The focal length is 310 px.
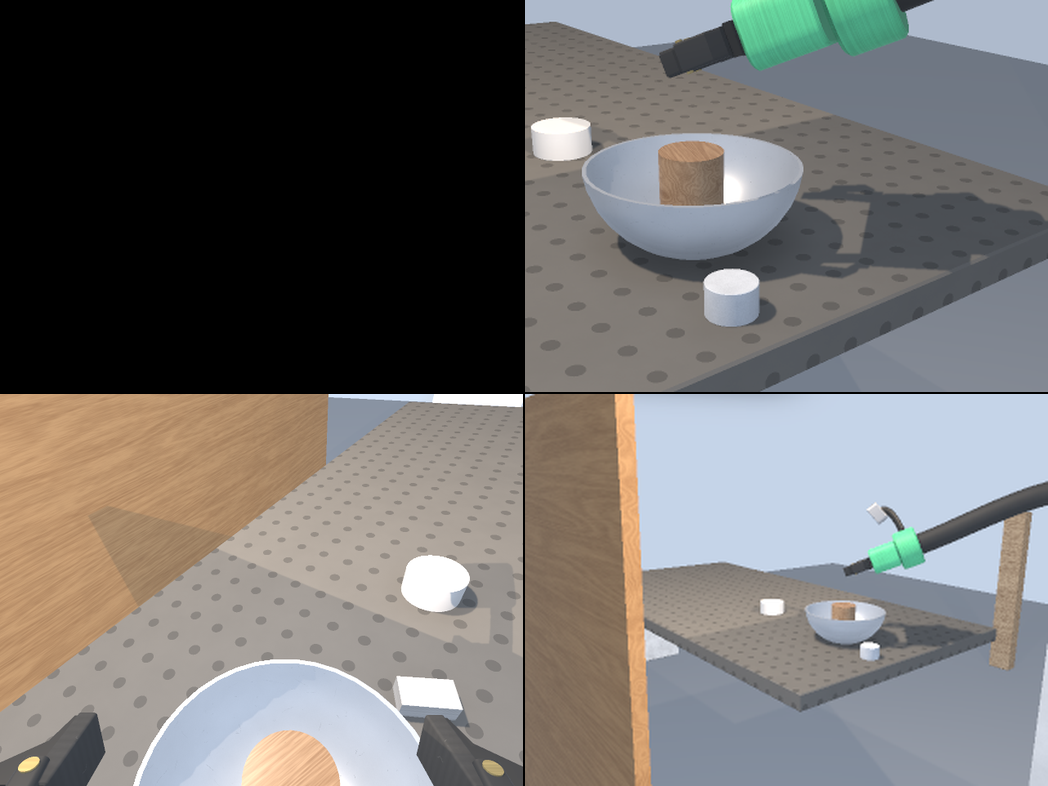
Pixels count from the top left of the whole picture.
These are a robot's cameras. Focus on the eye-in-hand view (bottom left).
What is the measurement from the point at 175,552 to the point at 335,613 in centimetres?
48.8

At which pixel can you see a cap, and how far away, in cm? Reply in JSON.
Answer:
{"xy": [434, 583], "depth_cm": 30.3}

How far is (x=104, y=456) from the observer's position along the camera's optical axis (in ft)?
1.689

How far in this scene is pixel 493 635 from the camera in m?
0.285

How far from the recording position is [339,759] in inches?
8.46

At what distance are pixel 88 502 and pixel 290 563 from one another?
14.59 inches

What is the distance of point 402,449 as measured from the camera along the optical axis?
61.3 centimetres

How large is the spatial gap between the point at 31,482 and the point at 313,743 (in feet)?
1.698

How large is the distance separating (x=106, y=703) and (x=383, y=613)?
27.8 cm

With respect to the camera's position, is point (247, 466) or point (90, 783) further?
point (247, 466)

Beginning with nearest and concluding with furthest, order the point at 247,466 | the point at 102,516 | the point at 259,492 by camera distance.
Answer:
the point at 102,516, the point at 247,466, the point at 259,492

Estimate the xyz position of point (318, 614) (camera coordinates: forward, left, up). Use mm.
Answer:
(326, -60, -26)

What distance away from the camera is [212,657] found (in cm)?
30.1

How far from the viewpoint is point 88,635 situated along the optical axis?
61.1cm

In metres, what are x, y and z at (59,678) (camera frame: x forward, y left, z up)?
(0.303, 0.197, -0.087)

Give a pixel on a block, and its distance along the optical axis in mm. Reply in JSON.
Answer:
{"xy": [427, 697], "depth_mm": 232}

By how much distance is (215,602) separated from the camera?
356mm

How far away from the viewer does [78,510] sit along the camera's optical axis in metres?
0.514

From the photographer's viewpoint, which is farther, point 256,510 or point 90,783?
point 256,510
